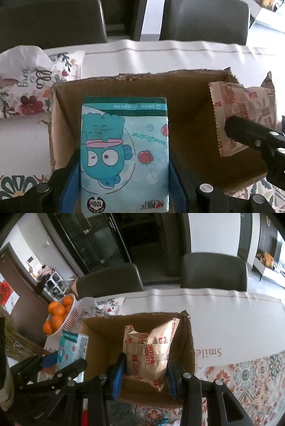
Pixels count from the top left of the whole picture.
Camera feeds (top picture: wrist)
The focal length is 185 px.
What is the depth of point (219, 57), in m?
0.458
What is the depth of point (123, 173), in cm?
9.7
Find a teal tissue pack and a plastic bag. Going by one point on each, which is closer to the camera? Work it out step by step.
Teal tissue pack: at (124, 157), depth ≈ 9.9 cm
Plastic bag: at (26, 82), depth ≈ 29.2 cm
Compare the depths: 9.9 < 29.2
Answer: teal tissue pack
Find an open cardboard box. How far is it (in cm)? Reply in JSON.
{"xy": [186, 94], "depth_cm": 24.2}
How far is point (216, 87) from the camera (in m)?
0.146
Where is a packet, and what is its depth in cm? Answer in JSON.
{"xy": [243, 112], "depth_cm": 12.8}
